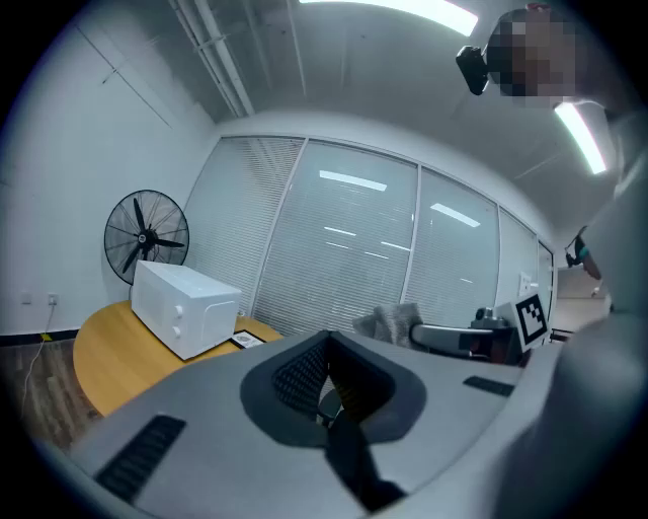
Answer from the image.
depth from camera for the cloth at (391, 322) Roughly 0.19 m.
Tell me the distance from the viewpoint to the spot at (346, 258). Roughly 1.11 m.
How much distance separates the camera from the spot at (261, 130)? Roughly 1.29 m.
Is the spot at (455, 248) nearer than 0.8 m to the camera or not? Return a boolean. False
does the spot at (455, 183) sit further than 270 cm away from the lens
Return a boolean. False
